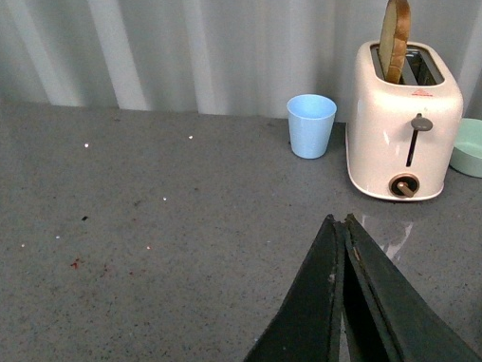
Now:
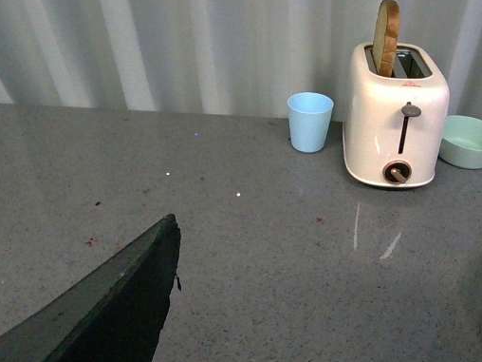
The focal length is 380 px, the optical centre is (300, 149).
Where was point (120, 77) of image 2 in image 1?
[109, 75]
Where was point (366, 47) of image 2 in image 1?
[372, 47]
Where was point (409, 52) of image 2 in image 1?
[418, 52]
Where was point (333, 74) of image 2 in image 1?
[336, 71]
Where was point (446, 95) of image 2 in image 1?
[458, 104]
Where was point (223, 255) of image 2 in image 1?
[218, 278]
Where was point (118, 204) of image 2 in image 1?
[106, 219]
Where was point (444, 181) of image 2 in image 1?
[453, 192]
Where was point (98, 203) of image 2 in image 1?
[85, 218]
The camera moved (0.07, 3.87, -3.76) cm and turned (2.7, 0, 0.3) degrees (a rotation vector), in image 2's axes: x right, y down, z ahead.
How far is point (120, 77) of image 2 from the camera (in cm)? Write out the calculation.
Match in image 1: (109, 75)
Lens distortion: small
Corrected for the turn = (109, 75) rotated by (-2.7, 0, -0.3) degrees = (110, 94)
Disparity in y = 94 − 77 = 17 px
Pixels from centre = 94 − 149 = -55 px
Depth = (focal length × move down − pixels from centre × move ahead) ÷ disparity = (380 × 3.87 − (-55) × (-3.76)) ÷ 17 = (1470.6 − 206.8) ÷ 17 = 1263.8 ÷ 17 = 74.3 cm
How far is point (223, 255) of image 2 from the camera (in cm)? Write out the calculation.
Match in image 1: (218, 278)
Lens distortion: small
Corrected for the turn = (218, 278) rotated by (-2.7, 0, -0.3) degrees = (217, 299)
Disparity in y = 299 − 255 = 44 px
Pixels from centre = 299 − 149 = 150 px
Depth = (focal length × move down − pixels from centre × move ahead) ÷ disparity = (380 × 3.87 − 150 × (-3.76)) ÷ 44 = (1470.6 − (-564)) ÷ 44 = 2034.6 ÷ 44 = 46.2 cm
